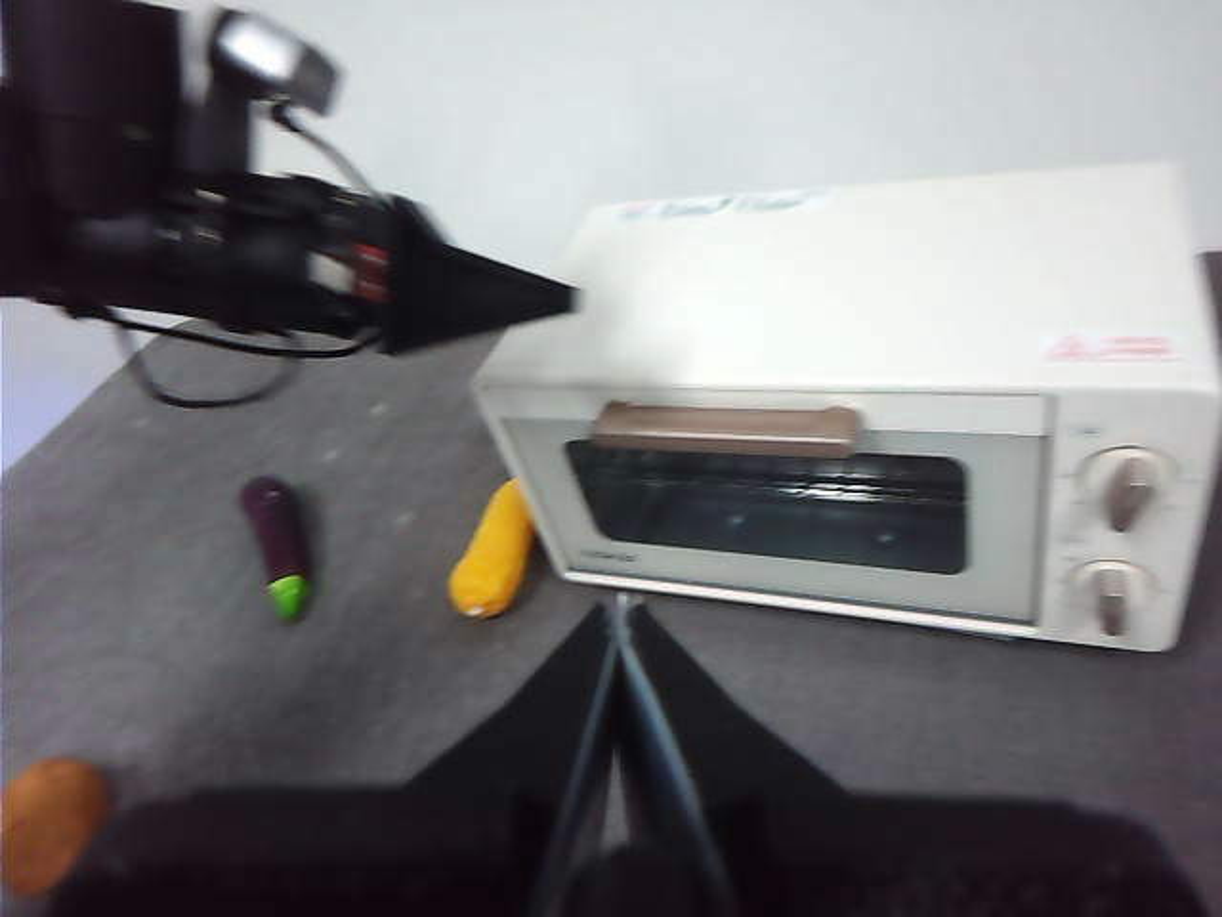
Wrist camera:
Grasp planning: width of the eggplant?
4 centimeters
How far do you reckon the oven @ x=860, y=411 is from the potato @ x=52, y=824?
52 centimeters
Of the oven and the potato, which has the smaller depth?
the oven
